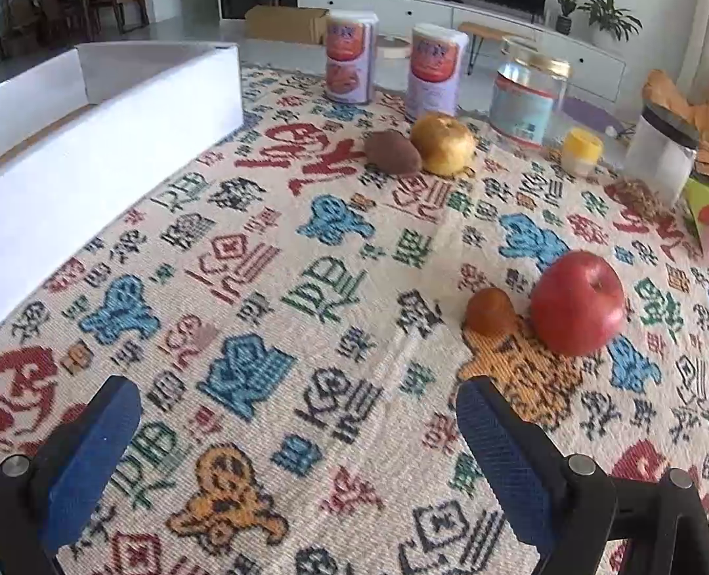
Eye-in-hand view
distance from camera to pixel (207, 272)? No need to be exact.
27 cm
distance from camera to pixel (273, 311)? No need to be exact.
25 cm
distance from camera to pixel (640, 223)? No need to be exact.
36 cm
distance from camera to pixel (583, 368)? No need to be exact.
24 cm
distance from camera to pixel (630, 298)? No need to be exact.
28 cm
distance from camera to pixel (414, 306)? No need to be exact.
26 cm
please estimate depth for pixel (559, 143)
No need to be exact.
42 cm
How far is pixel (640, 223) to pixel (630, 298)? No need to be exact.
14 cm
